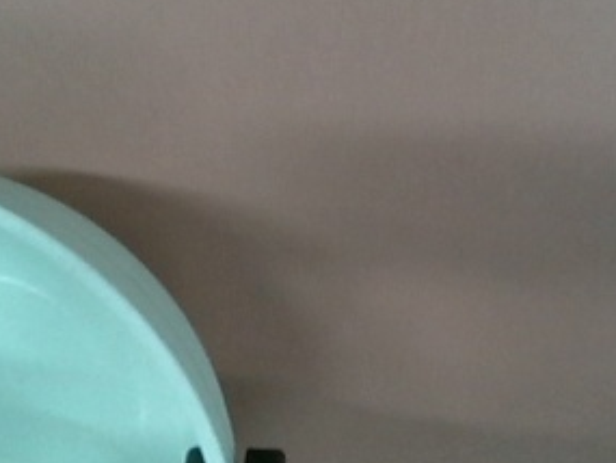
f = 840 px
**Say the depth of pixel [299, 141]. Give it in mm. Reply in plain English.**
Seen from the camera, pixel [299, 141] lies at a depth of 180 mm.

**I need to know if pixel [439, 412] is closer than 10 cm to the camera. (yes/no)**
No.

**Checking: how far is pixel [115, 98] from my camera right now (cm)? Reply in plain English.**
The z-distance from the camera to pixel [115, 98] is 17.8 cm.

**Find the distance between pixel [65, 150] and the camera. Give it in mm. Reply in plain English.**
Along the camera's viewing axis, pixel [65, 150] is 182 mm out.

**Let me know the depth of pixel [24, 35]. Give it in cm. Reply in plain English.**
In this image, the depth of pixel [24, 35] is roughly 17.5 cm.

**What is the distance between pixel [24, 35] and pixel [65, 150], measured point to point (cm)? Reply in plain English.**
The segment joining pixel [24, 35] and pixel [65, 150] has a length of 2.6 cm.

